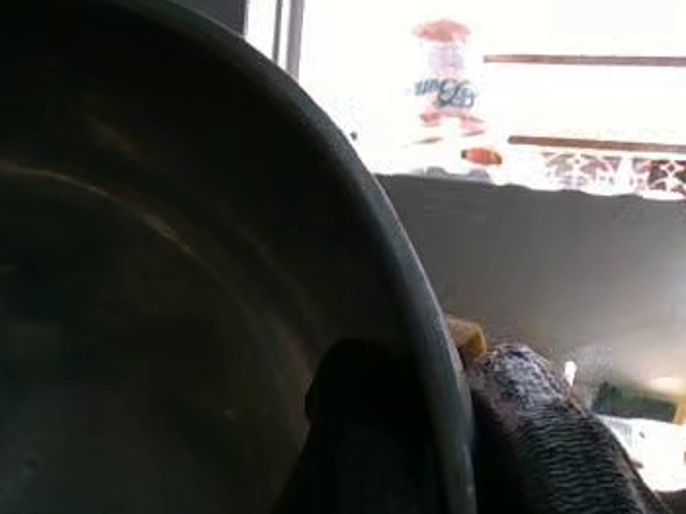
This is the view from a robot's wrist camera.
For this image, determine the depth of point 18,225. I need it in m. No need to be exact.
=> Approximately 0.13 m
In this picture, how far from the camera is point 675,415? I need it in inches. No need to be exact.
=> Approximately 22 in
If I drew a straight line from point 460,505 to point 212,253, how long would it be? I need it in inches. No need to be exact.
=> Approximately 3 in
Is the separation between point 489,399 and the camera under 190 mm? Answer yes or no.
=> Yes
